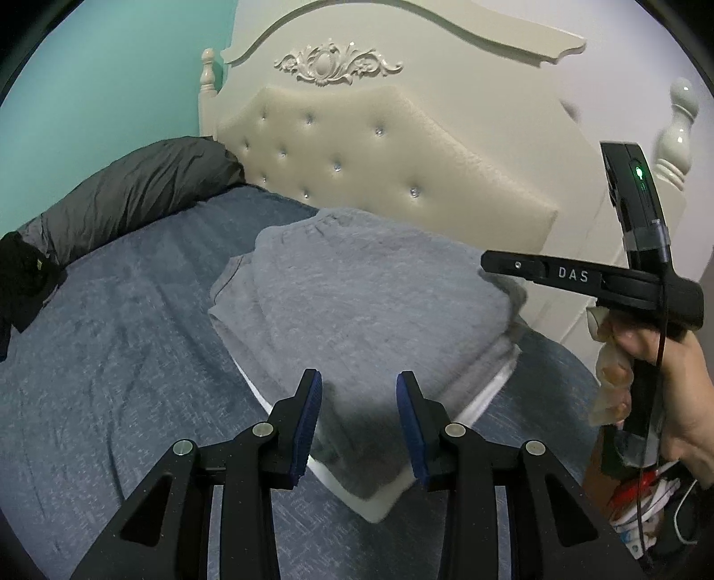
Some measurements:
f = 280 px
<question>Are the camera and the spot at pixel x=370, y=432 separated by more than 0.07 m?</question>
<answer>yes</answer>
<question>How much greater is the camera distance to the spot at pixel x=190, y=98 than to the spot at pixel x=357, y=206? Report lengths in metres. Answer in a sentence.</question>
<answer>The difference in camera distance, the spot at pixel x=190, y=98 minus the spot at pixel x=357, y=206, is 0.157 m.</answer>
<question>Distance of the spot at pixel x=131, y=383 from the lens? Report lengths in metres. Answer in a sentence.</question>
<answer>The distance between the camera and the spot at pixel x=131, y=383 comes out to 0.307 m.</answer>
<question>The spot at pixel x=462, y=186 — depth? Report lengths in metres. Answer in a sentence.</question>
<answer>The spot at pixel x=462, y=186 appears at a camera distance of 0.405 m.</answer>
